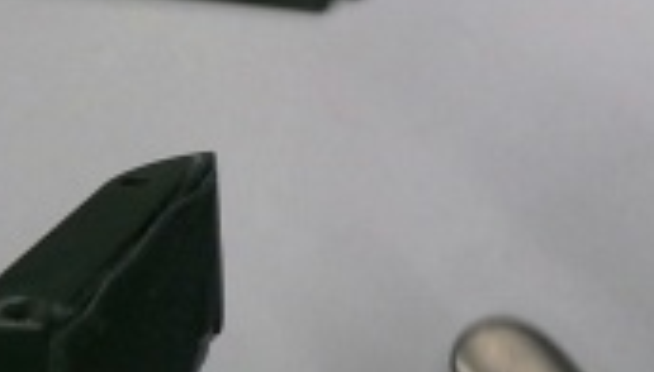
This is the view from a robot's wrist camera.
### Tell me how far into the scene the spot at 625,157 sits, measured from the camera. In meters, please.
around 0.164 m

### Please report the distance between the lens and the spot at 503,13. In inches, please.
around 7.8 in

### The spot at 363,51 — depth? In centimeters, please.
around 20.1 cm

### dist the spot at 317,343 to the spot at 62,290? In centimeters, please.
around 9.3 cm

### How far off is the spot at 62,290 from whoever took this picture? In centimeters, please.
around 6.8 cm

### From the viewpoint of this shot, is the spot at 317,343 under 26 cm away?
yes

